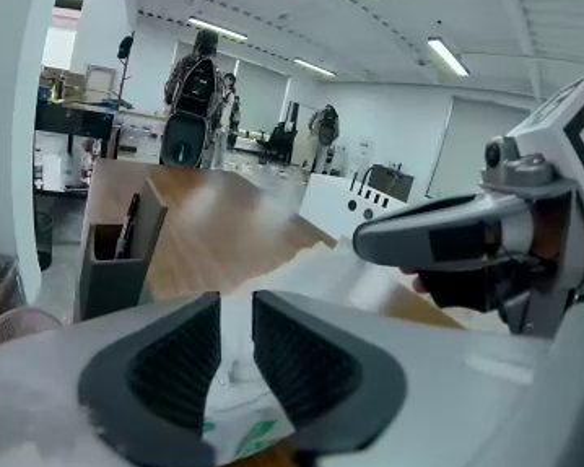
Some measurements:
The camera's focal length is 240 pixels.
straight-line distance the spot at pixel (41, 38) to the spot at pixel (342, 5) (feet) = 10.6
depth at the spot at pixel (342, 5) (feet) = 7.4
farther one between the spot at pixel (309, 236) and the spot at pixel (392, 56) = spot at pixel (392, 56)
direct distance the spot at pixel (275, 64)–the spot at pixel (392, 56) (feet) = 7.7
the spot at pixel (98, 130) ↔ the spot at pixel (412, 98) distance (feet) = 17.5
